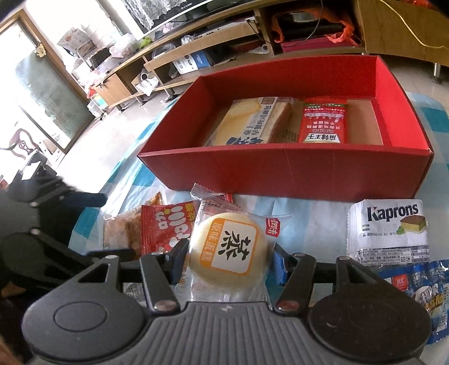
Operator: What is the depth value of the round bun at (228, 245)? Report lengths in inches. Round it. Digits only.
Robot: 5
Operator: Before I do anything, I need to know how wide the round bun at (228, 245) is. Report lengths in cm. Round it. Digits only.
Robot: 5
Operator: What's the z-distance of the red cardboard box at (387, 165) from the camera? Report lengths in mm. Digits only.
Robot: 115
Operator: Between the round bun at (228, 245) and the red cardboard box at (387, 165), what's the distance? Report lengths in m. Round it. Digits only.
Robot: 0.12
